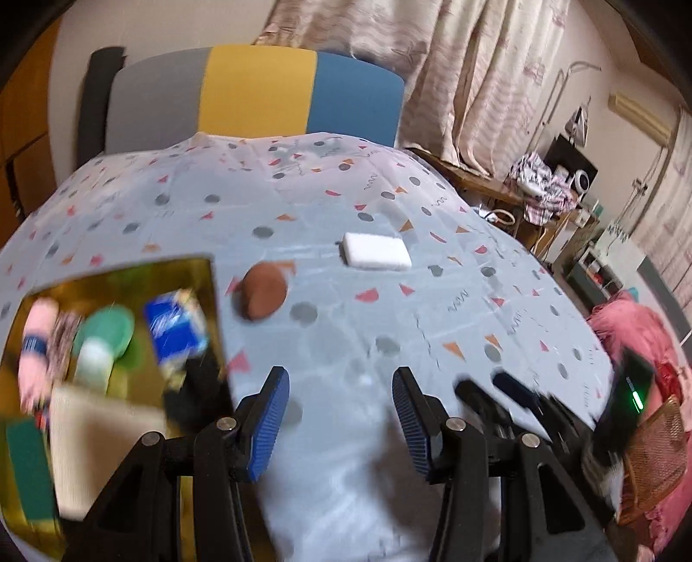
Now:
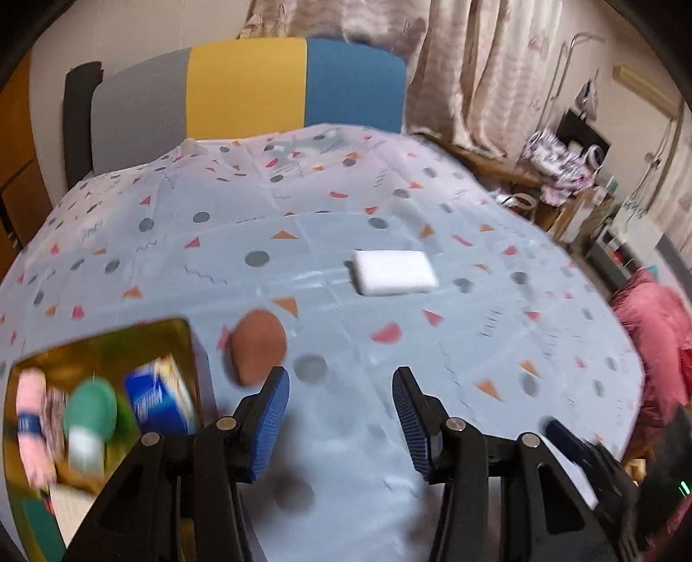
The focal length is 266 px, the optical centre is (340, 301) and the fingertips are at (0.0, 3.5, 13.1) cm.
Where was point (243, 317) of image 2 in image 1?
[251, 268]
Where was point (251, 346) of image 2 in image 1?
[258, 289]
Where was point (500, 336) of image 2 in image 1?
[467, 312]
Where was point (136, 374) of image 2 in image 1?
[156, 300]
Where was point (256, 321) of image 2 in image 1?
[262, 272]
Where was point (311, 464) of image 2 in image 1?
[301, 387]
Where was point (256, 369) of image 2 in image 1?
[262, 307]
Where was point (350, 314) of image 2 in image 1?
[338, 278]
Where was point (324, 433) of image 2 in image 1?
[313, 361]
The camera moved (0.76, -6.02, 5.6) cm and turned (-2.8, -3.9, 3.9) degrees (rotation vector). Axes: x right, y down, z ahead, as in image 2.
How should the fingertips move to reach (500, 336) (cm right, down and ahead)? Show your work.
In image 1: (467, 312)
Lens distortion: too large to triangulate
Estimated depth ≈ 29.7 cm
Right of the camera ≈ 20.7 cm
Down from the camera ≈ 4.5 cm
Offset = (right, down, depth) - fingertips = (20.7, 4.5, 29.7) - (0.0, 3.5, 13.1) = (20.7, 1.0, 16.6) cm
Would closing now pinch that exact spot? no
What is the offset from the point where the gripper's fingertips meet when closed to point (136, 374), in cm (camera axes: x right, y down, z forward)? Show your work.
In image 1: (156, 300)
Lens distortion: too large to triangulate
Estimated depth ≈ 16.7 cm
Right of the camera ≈ -16.9 cm
Down from the camera ≈ 6.0 cm
Offset = (right, down, depth) - fingertips = (-16.9, 6.0, 16.7) - (0.0, 3.5, 13.1) = (-16.9, 2.5, 3.6) cm
Would closing now pinch that exact spot? no
